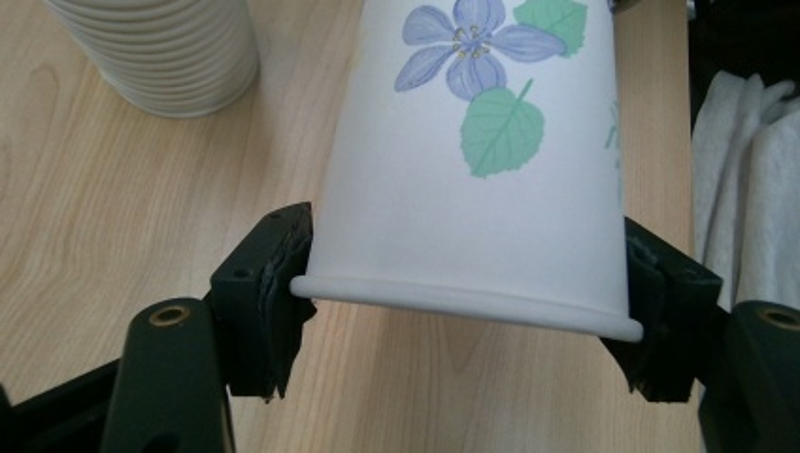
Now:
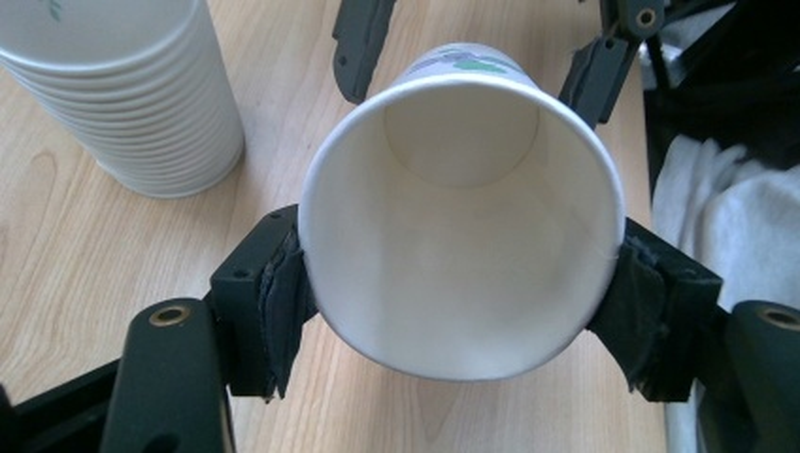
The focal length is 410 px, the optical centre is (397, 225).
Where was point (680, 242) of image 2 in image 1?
[721, 178]
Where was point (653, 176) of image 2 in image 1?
[694, 111]
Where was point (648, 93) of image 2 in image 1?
[692, 23]
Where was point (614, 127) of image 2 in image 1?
[654, 56]
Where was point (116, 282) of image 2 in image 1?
[127, 204]
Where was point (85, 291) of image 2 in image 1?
[96, 213]
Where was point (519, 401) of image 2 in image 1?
[550, 335]
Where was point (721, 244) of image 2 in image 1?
[772, 176]
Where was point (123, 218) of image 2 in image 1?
[132, 138]
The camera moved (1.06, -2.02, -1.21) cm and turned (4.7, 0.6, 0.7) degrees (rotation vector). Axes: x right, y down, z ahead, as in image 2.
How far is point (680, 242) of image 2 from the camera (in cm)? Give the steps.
In image 1: (721, 178)
Lens distortion: small
Without the rotation = (721, 178) rotated by (-4.7, -0.6, -0.7) degrees = (712, 208)
Shift in y = 208 - 242 = -34 px
Pixels from centre = 208 - 225 = -17 px
Depth = (focal length * move down - pixels from centre * move ahead) / shift = (410 * (-2.02) - (-17) * (-1.21)) / (-34) = (-828.2 - 20.57) / (-34) = -848.77 / (-34) = 25.0 cm
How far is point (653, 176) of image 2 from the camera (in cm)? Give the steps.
In image 1: (694, 111)
Lens distortion: small
Without the rotation = (694, 111) rotated by (-4.7, -0.6, -0.7) degrees = (681, 144)
Shift in y = 144 - 176 = -32 px
Pixels from centre = 144 - 225 = -81 px
Depth = (focal length * move down - pixels from centre * move ahead) / shift = (410 * (-2.02) - (-81) * (-1.21)) / (-32) = (-828.2 - 98.01) / (-32) = -926.21 / (-32) = 28.9 cm
